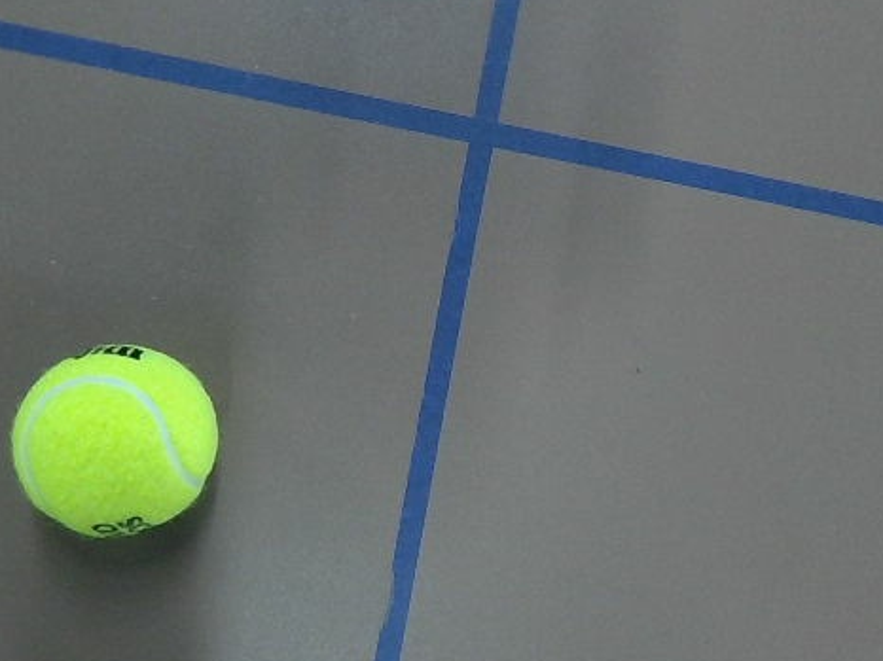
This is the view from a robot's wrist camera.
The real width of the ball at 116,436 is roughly 6.7 cm.
